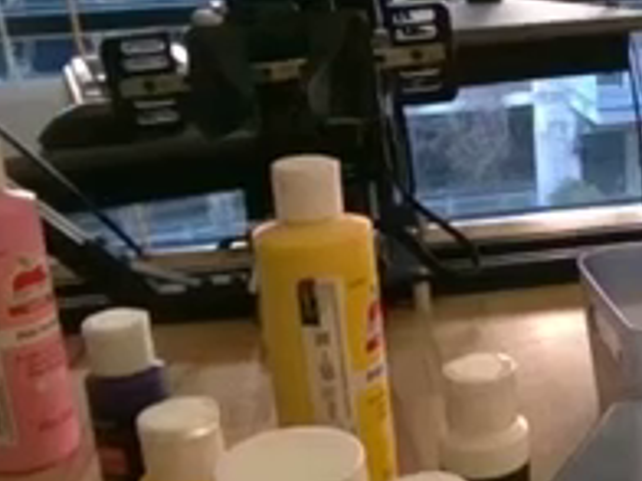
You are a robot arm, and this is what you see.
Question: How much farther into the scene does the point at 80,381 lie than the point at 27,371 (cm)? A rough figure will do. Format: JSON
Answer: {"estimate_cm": 12}

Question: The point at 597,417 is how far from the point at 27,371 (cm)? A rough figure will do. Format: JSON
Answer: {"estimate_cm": 29}

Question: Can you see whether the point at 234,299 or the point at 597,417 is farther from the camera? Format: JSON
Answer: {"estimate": "point at 234,299"}

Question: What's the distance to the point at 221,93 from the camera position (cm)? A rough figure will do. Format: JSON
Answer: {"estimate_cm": 58}

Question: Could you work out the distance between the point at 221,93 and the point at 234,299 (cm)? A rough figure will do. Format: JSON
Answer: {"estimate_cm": 23}

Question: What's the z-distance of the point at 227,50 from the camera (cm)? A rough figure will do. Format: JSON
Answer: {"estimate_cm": 57}

